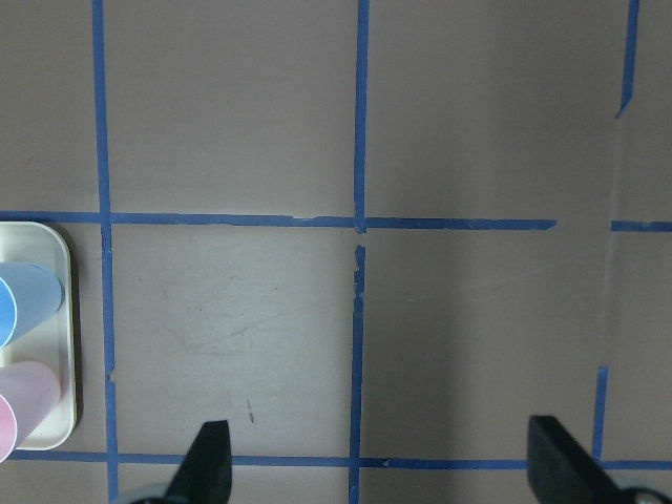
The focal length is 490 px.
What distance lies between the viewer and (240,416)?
483 mm

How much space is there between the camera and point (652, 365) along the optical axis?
477mm

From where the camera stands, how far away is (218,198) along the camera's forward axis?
0.459 meters

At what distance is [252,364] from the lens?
1.565 ft

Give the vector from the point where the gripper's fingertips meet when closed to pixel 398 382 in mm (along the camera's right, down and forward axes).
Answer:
(46, 69, 319)

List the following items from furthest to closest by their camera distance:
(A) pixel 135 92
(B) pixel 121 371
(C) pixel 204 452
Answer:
(B) pixel 121 371 > (A) pixel 135 92 > (C) pixel 204 452

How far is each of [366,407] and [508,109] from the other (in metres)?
0.315

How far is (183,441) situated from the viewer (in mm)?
486

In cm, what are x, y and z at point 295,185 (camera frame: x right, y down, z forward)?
(-4.1, -6.4, 45.7)

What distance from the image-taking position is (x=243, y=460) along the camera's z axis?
1.602 ft

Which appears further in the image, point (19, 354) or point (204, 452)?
point (19, 354)

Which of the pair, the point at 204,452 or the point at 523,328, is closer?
the point at 204,452

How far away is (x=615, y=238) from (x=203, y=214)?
0.392 meters

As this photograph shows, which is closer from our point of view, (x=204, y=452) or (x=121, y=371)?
(x=204, y=452)

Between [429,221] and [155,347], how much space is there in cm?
29.2

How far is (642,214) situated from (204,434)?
18.38 inches

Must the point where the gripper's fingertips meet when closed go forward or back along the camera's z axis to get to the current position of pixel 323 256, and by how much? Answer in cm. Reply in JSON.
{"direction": "forward", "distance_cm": 30.4}

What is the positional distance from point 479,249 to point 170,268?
295 mm

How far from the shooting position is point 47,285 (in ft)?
1.442

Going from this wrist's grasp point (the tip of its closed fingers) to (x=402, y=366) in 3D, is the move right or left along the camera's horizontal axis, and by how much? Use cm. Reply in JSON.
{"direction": "right", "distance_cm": 5.0}

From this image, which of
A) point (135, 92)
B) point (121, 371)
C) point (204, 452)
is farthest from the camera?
point (121, 371)

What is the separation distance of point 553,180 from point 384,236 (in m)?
0.167

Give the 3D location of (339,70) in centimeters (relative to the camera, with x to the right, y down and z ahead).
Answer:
(0.1, -16.7, 44.5)

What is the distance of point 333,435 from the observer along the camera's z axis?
0.485 meters

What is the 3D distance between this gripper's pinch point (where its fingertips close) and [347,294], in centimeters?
30.9

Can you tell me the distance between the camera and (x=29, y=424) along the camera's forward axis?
41.6cm

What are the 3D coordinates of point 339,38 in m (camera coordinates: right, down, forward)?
(0.001, -0.196, 0.442)
